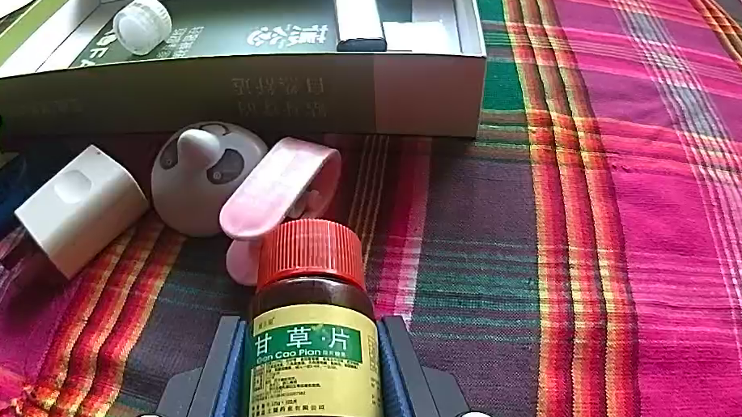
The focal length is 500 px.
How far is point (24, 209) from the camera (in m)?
0.156
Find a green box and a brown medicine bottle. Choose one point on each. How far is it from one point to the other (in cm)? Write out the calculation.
Green box: pixel (275, 74), depth ≈ 16.7 cm
Brown medicine bottle: pixel (311, 392), depth ≈ 9.3 cm
Difference across the image ≈ 8.2 cm
Depth difference = 16.7 − 9.3 = 7.4 cm
Total distance = √(difference across the image² + depth difference²) = √(8.2² + 7.4²) = 11.0 cm
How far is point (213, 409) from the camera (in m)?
0.085
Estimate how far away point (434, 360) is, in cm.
12.3
